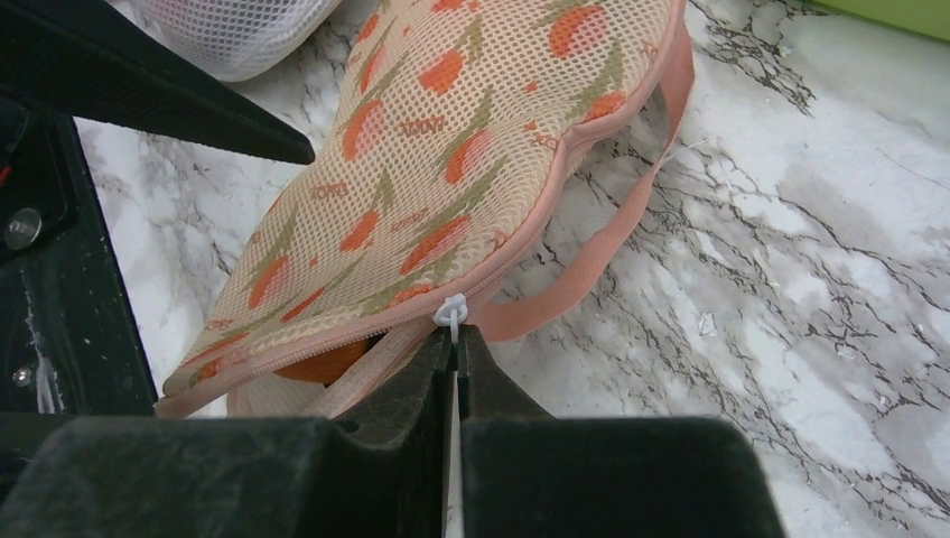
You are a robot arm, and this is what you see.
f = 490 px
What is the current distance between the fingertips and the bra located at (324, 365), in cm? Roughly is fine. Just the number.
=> 5
